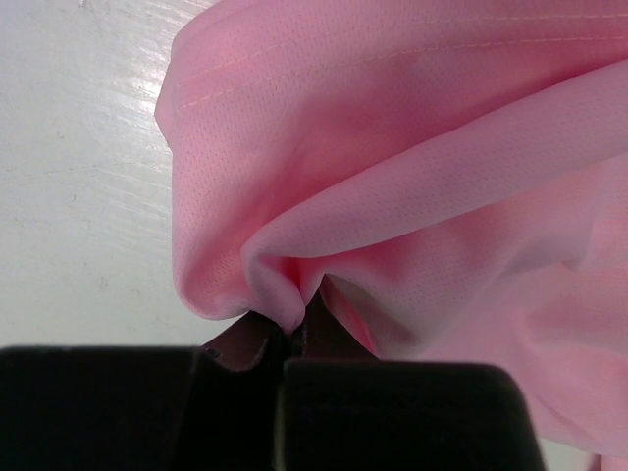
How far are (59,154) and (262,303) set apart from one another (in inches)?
3.76

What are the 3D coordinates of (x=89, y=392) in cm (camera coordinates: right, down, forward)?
(-1.8, 1.3, 3.1)

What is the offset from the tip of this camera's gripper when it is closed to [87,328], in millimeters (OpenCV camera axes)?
(-102, 26, 34)

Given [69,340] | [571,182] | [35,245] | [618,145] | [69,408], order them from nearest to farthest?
[69,408] < [618,145] < [571,182] < [35,245] < [69,340]

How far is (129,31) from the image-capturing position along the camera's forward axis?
0.116 metres

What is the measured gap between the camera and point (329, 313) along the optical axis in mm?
102

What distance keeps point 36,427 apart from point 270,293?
8.4cm

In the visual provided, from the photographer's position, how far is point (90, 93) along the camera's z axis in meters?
0.126

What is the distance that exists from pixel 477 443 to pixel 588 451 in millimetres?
242

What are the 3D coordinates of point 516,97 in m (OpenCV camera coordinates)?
(0.066, -0.046, 0.124)

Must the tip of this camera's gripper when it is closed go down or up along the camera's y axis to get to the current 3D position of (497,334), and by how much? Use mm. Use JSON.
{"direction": "down", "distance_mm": 27}

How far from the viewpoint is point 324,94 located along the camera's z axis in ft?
0.399

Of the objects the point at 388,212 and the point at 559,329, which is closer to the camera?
the point at 388,212

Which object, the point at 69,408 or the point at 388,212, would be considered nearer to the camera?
the point at 69,408

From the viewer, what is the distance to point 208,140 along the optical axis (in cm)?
12.6

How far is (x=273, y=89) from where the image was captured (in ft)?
0.393

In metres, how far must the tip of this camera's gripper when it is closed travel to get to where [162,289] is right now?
0.064

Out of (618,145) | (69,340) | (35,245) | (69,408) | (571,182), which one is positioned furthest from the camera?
(69,340)

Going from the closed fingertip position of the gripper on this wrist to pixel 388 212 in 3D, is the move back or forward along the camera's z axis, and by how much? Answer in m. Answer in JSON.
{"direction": "back", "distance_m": 0.033}

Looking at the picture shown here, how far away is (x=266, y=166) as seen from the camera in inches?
5.18

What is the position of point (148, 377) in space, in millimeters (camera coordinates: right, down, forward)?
(-14, 12, 32)

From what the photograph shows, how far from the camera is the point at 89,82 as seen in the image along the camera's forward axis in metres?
0.124

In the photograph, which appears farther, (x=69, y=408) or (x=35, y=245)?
(x=35, y=245)

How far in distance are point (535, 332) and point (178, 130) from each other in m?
0.176

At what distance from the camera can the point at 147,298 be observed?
172 mm

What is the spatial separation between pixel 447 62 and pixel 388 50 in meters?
0.020

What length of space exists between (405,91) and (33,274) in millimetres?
171
